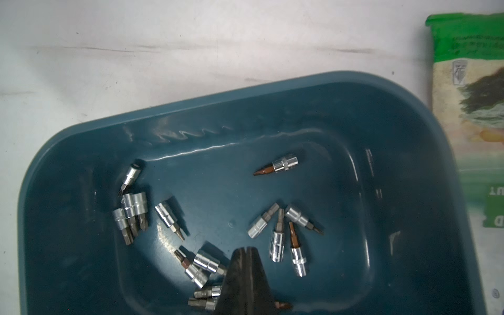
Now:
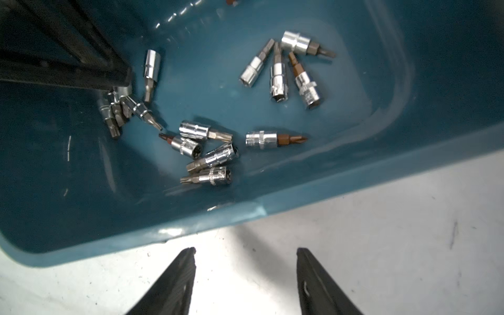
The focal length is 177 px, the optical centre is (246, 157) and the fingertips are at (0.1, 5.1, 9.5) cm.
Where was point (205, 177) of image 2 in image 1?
[210, 307]
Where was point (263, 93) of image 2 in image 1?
[263, 246]
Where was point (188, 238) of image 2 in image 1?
out of view
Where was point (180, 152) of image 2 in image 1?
[192, 281]
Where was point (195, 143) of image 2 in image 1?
[206, 279]
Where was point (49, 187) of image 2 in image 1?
out of view
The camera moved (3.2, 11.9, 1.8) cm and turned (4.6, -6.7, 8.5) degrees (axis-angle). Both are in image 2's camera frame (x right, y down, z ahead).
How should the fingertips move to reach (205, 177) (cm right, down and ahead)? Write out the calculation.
Same point in image 1: (210, 307)
Lens distortion: small
Corrected for the turn = (210, 307) rotated by (-4.6, 6.7, -8.5) degrees = (254, 334)
Shift in y = 334 − 177 = 157 px
Pixels from centre = 334 − 157 = 177 px
Depth = (focal length × move down − pixels from centre × move ahead) / shift = (177 × 11.9 − 177 × 1.8) / 157 = (2106.3 − 318.6) / 157 = 1787.7 / 157 = 11.4 cm
Right of the camera = (x − centre x) × depth / focal length = (205 − 246) × 11.4 / 177 = -2.6 cm
Down from the camera = (y − centre y) × depth / focal length = (177 − 157) × 11.4 / 177 = 1.3 cm
Offset = (right, down, depth) − fingertips = (-2.6, 1.3, 11.4) − (0.1, 5.1, 9.5) = (-2.7, -3.8, 1.9) cm
Would closing now pinch that exact spot? no
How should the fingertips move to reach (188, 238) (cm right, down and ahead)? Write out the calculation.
Same point in image 1: out of view, so can't triangulate
Depth ≈ 13.0 cm
Right of the camera ≈ -4.3 cm
Down from the camera ≈ 5.5 cm
Offset = (right, down, depth) − fingertips = (-4.3, 5.5, 13.0) − (0.1, 5.1, 9.5) = (-4.4, 0.4, 3.5) cm
Would closing now pinch that exact spot? no
